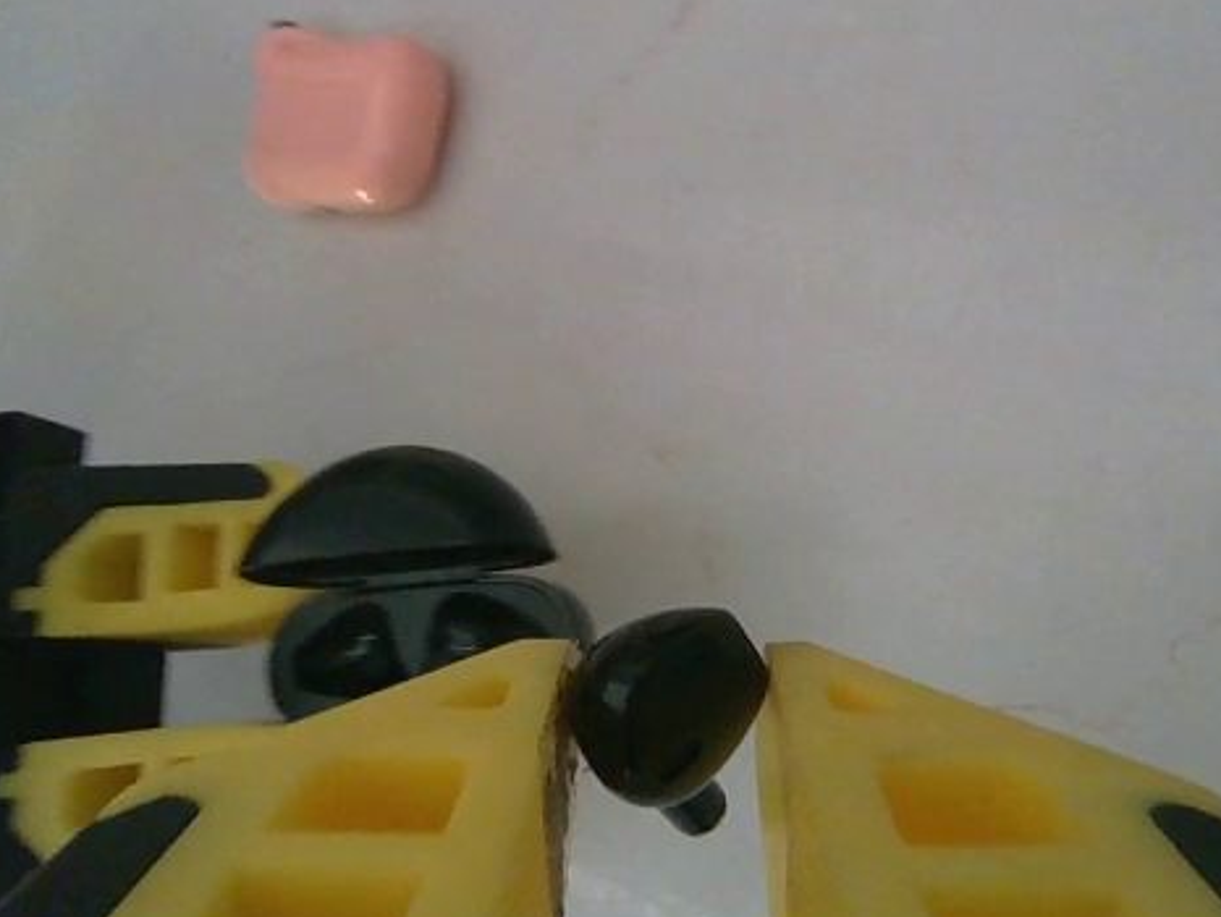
In a left-to-right scan of the image, is the salmon-pink charging case near (347, 124) met before or after the midpoint?
before
Which should you avoid if you want the smaller object, the dark earbud near (666, 692) or the salmon-pink charging case near (347, 124)?
the salmon-pink charging case
When resizing the outline of the salmon-pink charging case near (347, 124) to match the dark earbud near (666, 692), would a scale factor below 1 be an error?
no
